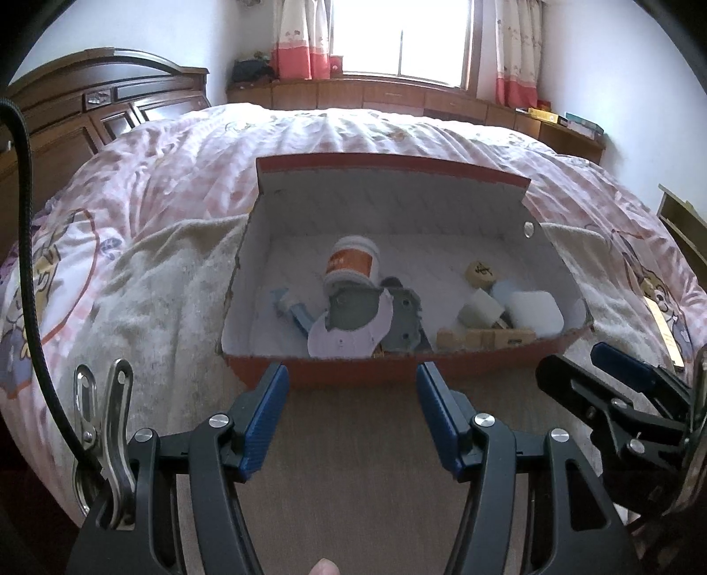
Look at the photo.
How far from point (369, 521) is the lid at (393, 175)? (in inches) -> About 10.7 inches
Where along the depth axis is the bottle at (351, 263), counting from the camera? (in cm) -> About 19.3 centimetres
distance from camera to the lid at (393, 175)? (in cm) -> About 23.0 centimetres
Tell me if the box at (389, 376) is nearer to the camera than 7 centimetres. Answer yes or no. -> No
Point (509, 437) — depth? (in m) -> About 0.065 metres
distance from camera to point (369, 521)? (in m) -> About 0.123 metres
